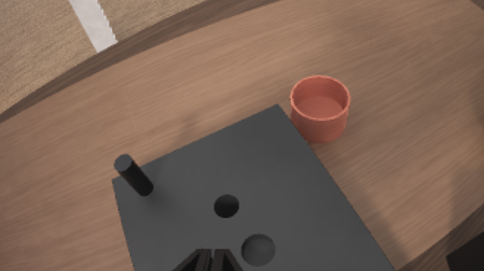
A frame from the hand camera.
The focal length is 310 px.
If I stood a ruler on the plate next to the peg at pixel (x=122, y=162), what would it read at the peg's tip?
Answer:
1.1 inches
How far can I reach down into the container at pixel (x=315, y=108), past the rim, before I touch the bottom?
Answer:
0.7 inches
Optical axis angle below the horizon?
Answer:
53 degrees
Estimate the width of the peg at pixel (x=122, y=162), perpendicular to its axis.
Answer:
0.4 inches
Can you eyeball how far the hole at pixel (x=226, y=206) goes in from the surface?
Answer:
0.7 inches
